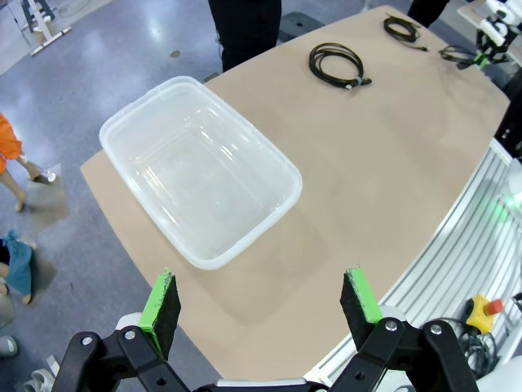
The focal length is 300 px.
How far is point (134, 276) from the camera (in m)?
1.35
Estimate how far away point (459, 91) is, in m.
0.72
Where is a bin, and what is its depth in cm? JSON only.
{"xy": [241, 121], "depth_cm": 47.8}
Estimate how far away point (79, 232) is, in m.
1.42
